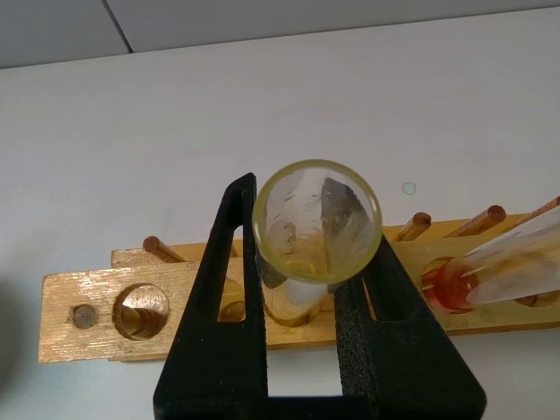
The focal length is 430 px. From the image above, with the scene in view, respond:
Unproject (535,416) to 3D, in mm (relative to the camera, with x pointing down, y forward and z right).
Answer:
(107, 230, 132)

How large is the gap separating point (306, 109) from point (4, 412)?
0.263m

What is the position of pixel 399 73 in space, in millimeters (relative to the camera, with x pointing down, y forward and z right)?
(-96, 303, 83)

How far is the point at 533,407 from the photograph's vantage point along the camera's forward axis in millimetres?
231

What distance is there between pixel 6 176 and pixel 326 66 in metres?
0.239

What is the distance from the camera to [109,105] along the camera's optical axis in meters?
0.304

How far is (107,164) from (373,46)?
0.207 meters

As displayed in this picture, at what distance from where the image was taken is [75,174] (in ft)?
0.939

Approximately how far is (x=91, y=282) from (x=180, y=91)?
178 mm

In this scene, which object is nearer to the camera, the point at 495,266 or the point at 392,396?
the point at 392,396

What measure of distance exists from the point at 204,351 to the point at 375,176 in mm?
220

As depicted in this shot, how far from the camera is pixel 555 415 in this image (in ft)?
0.755

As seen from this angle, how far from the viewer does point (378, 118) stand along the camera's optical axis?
0.957 ft

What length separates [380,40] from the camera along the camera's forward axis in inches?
12.32

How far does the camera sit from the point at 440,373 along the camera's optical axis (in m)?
0.072

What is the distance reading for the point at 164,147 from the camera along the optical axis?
29.0 cm

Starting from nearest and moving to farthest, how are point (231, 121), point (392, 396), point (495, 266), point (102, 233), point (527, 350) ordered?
point (392, 396) → point (495, 266) → point (527, 350) → point (102, 233) → point (231, 121)

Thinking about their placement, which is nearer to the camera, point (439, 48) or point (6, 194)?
point (6, 194)

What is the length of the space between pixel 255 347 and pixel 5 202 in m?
0.276

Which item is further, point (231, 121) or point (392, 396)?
point (231, 121)

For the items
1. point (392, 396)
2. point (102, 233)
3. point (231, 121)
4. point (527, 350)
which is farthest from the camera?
point (231, 121)

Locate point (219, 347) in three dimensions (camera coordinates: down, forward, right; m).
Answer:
(0.025, 0.078, -0.011)

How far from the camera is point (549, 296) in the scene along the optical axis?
167 millimetres
